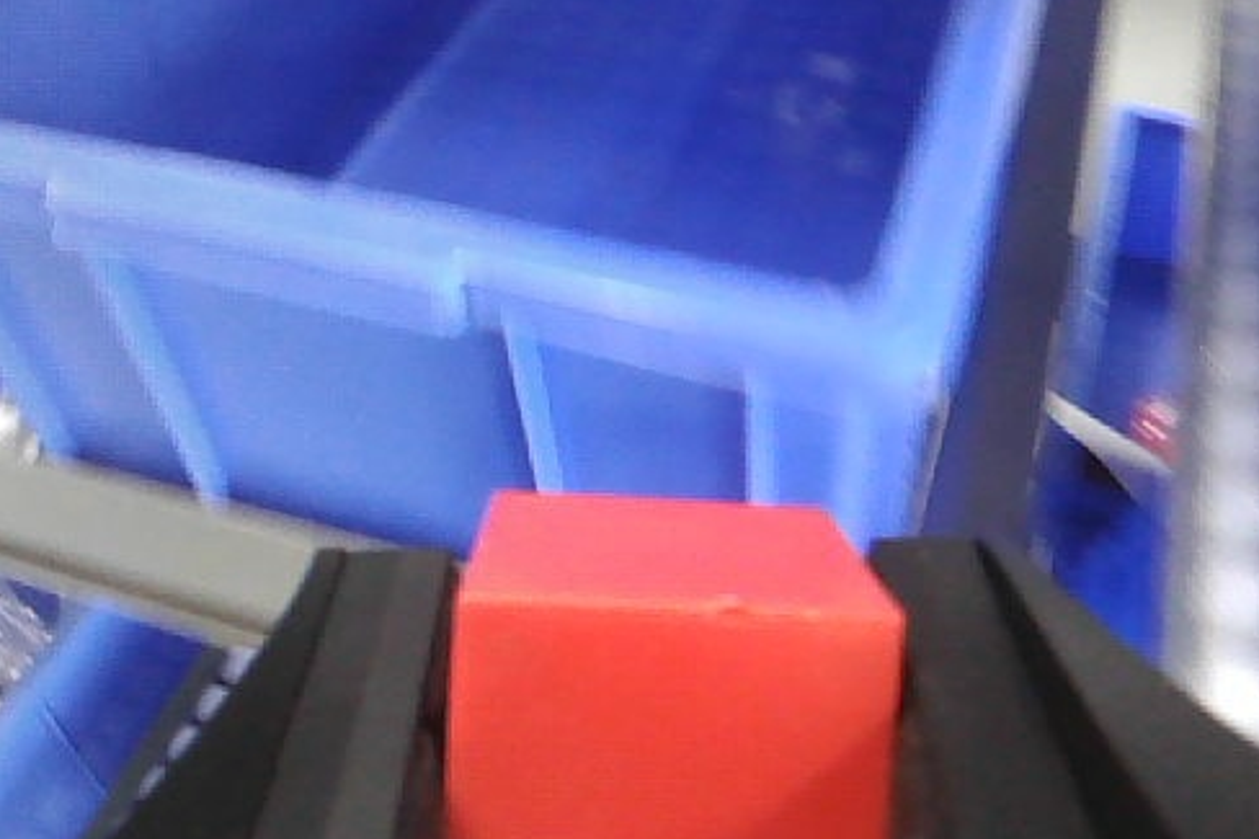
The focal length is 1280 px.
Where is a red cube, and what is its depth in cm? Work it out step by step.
Location: (674, 687)
Endpoints: (452, 717), (893, 734)
Size in the image = √((893 - 452)² + (734 - 717)²) = 441 px
True size ≈ 3.2 cm
Distance = focal length · true size / size in the image = 1280 · 3.2 / 441 = 9.3 cm
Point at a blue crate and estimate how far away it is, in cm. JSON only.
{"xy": [504, 99], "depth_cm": 66.6}
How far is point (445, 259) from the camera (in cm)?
32.4
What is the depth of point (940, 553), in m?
0.109
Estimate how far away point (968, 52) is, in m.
0.382
